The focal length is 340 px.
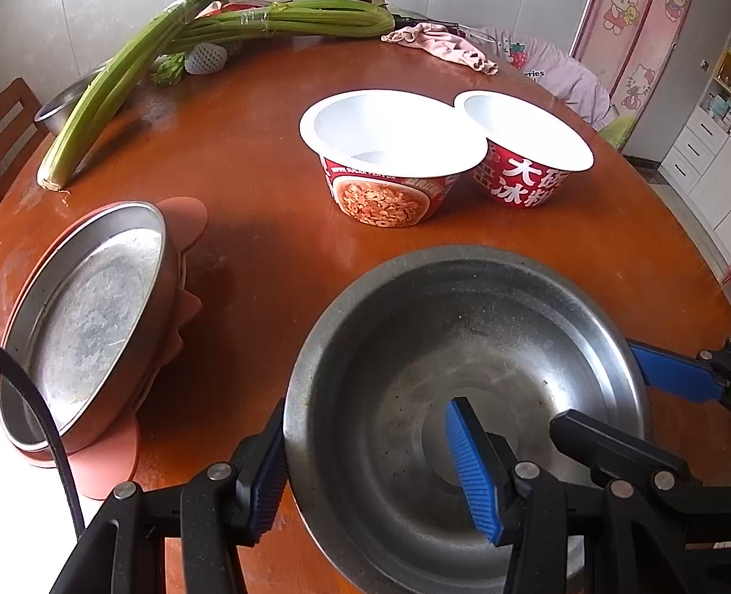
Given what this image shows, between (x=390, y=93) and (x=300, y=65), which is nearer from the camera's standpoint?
(x=390, y=93)

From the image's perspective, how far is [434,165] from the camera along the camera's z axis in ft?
0.702

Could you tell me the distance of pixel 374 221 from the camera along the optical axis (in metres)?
0.198

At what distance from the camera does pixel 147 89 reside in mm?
359

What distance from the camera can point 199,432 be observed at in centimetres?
13.1

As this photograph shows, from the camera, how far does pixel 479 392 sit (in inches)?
5.64

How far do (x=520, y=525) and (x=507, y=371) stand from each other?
0.312ft

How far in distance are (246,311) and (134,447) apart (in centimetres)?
9.0

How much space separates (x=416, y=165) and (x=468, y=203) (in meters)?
0.046

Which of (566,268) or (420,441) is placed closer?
(420,441)

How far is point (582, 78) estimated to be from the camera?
0.801 metres

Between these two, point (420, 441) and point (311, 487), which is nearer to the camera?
point (311, 487)

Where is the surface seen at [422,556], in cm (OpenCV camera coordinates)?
(2.0, 9.2, 9.3)

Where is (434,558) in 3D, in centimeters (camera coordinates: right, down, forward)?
(2.4, 9.4, 9.3)

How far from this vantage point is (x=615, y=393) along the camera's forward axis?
11.3cm

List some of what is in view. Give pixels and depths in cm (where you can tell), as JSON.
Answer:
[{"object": "round steel bowl", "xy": [399, 410], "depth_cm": 13.6}, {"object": "shallow steel plate", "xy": [84, 319]}]

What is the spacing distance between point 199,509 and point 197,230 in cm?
13.4

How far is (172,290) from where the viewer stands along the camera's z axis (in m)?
0.120
